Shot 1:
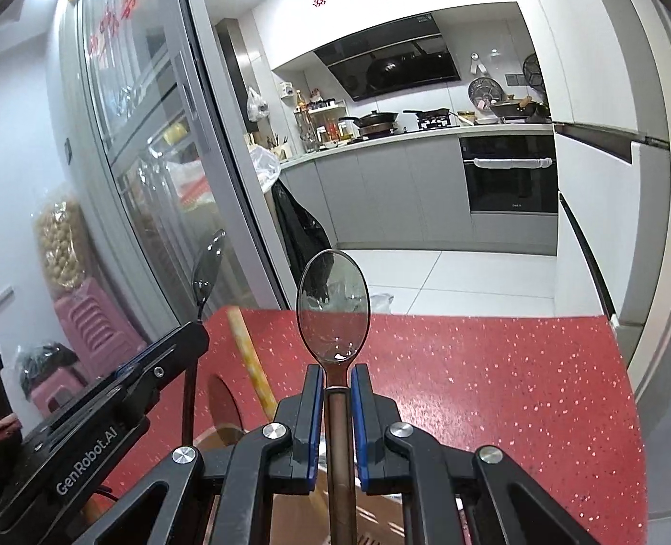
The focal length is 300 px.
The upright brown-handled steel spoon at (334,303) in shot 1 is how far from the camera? 0.13 meters
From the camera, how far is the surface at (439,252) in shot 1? 1.86 meters
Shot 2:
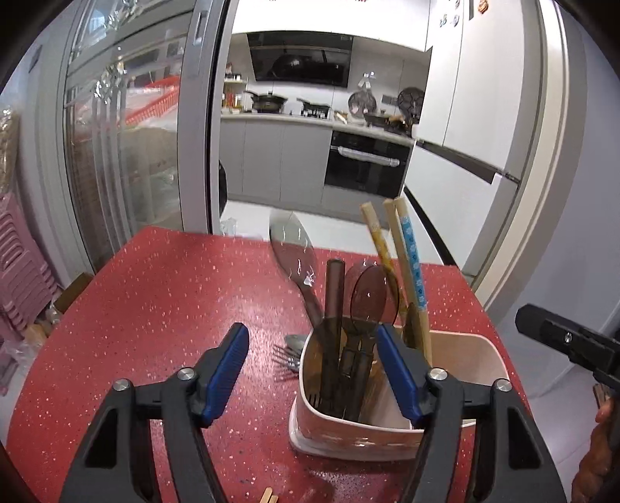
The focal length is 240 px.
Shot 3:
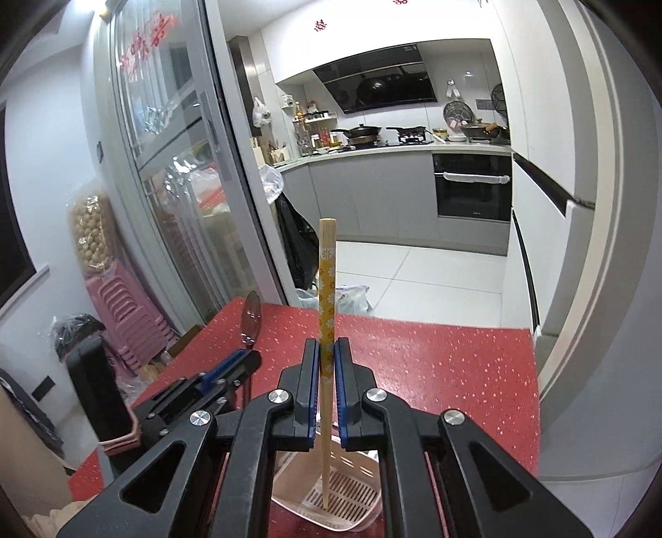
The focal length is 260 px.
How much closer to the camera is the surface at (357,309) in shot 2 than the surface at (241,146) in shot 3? 0.32 meters
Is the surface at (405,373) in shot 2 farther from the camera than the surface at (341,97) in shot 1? no
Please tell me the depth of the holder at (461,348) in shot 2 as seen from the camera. 0.16 meters
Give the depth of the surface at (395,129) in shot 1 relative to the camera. 1.86 meters
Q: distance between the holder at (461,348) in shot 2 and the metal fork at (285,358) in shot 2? 0.20 meters
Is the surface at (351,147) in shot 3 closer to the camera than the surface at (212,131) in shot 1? no
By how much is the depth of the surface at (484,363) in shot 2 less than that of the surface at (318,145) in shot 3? 2.03 meters
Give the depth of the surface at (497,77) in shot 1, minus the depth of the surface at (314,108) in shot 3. -0.63 meters
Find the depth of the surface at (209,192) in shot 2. 0.46 meters
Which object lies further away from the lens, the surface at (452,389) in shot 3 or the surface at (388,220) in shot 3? the surface at (388,220) in shot 3
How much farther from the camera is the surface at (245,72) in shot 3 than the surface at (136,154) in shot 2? 1.25 meters
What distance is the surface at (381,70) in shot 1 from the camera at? 1.84 meters
